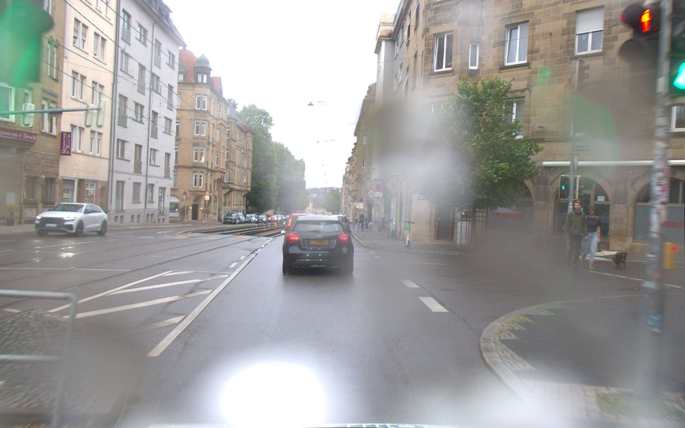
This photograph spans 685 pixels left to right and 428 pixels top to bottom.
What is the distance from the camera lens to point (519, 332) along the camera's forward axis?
6963 mm

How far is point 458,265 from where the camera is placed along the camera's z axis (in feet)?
54.4

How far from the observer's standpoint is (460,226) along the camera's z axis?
29703 millimetres

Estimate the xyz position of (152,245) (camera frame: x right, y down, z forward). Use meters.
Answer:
(-7.71, 1.32, 22.73)

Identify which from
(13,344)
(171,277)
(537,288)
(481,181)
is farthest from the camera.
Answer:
(481,181)

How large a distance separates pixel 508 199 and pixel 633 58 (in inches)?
744

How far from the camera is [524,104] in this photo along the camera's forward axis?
28.3m

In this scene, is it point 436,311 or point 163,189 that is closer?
point 436,311

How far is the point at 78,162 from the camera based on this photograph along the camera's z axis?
136 feet

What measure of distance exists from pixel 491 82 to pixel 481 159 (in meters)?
7.40

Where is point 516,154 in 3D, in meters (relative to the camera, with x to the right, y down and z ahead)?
(6.50, -2.04, 22.24)

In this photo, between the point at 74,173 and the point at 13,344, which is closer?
the point at 13,344

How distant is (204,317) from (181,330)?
0.95 meters

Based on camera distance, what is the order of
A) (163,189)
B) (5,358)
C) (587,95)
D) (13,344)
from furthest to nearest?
1. (163,189)
2. (587,95)
3. (13,344)
4. (5,358)

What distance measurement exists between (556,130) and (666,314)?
76.8 feet

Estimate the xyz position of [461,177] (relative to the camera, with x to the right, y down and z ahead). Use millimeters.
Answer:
(4303, -1197, 21779)

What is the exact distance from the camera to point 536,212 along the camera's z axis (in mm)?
27025

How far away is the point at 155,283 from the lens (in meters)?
11.8

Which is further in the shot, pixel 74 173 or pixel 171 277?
pixel 74 173

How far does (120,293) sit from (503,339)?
22.3 ft

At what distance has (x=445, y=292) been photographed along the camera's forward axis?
10.8 metres

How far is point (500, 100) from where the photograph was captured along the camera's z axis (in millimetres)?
23774

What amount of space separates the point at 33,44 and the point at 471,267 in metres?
13.1
